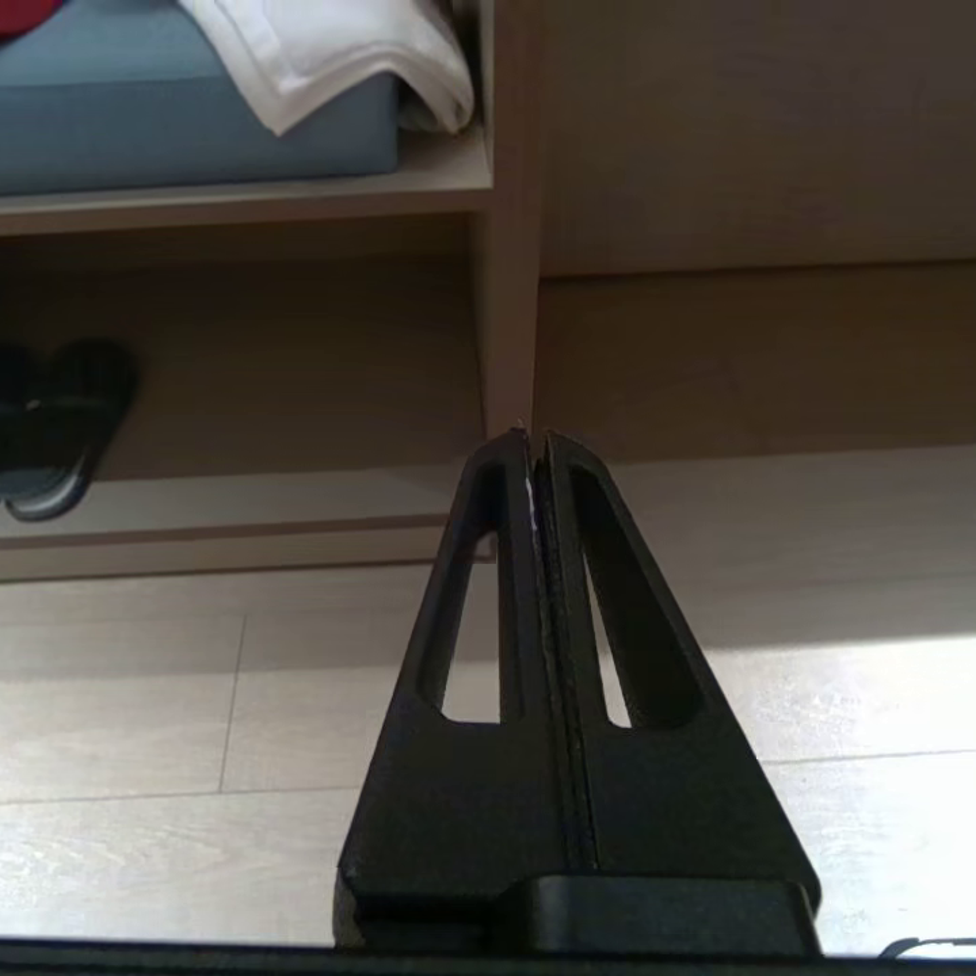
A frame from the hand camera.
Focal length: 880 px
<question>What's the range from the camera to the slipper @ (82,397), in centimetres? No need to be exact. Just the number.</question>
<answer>99</answer>
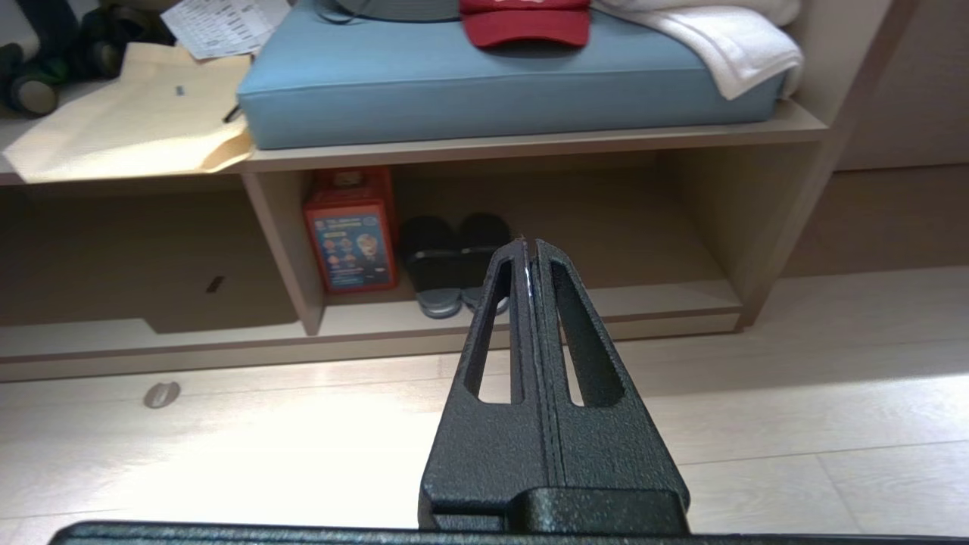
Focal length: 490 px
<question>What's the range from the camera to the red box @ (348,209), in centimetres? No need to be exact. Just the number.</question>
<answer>83</answer>
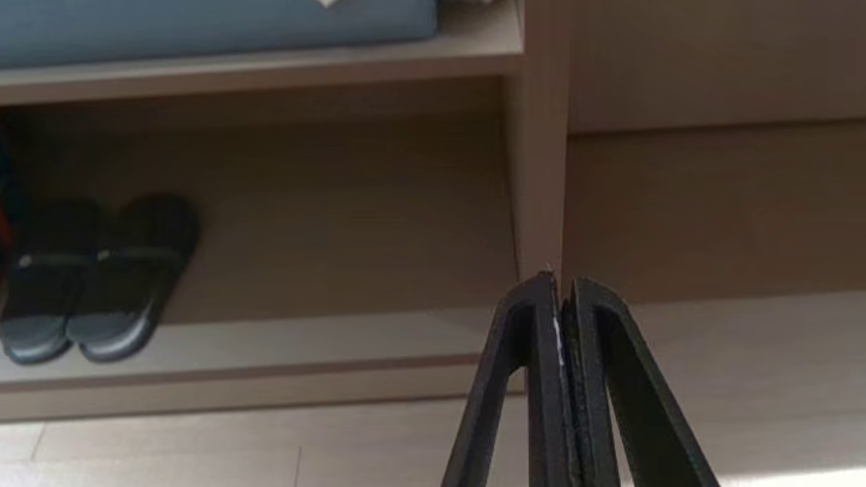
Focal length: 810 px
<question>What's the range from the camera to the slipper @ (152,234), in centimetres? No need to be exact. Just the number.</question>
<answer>101</answer>
